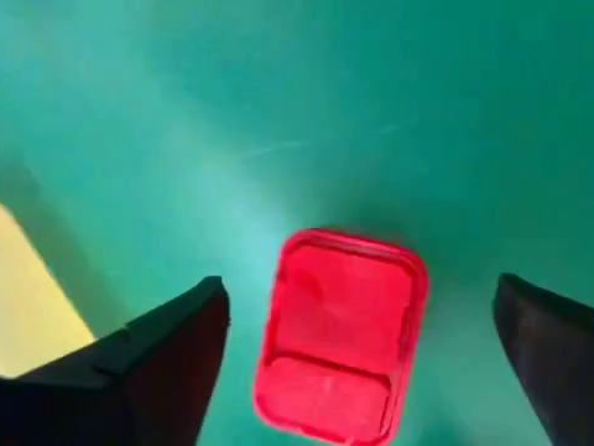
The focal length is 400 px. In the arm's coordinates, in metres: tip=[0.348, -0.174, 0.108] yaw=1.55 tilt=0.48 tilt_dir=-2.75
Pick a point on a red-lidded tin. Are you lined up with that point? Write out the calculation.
Red-lidded tin: at (340, 335)
Spot straight below the gripper: (367, 293)
Offset right in the image: about -0.008 m
Offset up in the image: about -0.013 m
Image right, in the arm's axes = (cos(yaw), sin(yaw)) = (cos(1.55), sin(1.55)) = (0.021, 1.000)
Image up, in the arm's axes = (-sin(yaw), cos(yaw)) = (-1.000, 0.021)
Move = offset right * image right + offset up * image up = -0.008 * (0.021, 1.000) + (-0.013) * (-1.000, 0.021) = (0.013, -0.008) m
Target = tip + move = (0.348, -0.174) + (0.013, -0.008) = (0.361, -0.182) m
Distance to move = sqrt(0.013^2 + (-0.008)^2) = 0.015 m
Lined up (within 0.02 m)? 0.015 < 0.02, so yes
